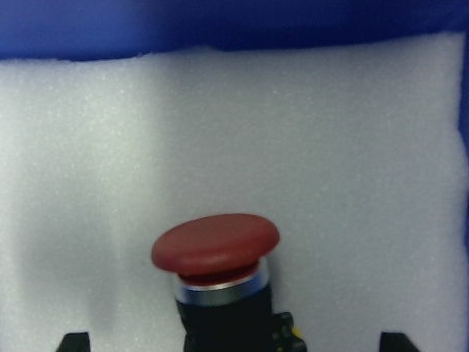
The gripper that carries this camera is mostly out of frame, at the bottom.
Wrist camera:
Relative to the gripper's current aim, how far over and up or down is the red button in mm?
=> left by 9 millimeters, up by 39 millimeters
For this image, determine the depth of the red button. Use mm.
=> 135 millimeters
